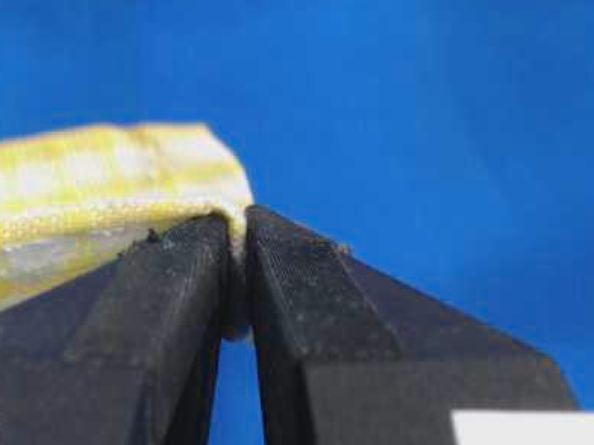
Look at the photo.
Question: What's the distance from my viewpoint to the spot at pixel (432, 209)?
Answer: 0.255m.

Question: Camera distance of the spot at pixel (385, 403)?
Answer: Around 0.089m.

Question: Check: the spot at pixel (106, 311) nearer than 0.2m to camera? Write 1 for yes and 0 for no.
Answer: 1

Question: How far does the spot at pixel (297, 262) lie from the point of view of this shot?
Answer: Looks like 0.129m.

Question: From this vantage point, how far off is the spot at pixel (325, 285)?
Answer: 0.119m, roughly.

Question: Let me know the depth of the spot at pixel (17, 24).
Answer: Roughly 0.273m from the viewpoint.

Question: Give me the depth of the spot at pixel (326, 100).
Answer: About 0.270m.

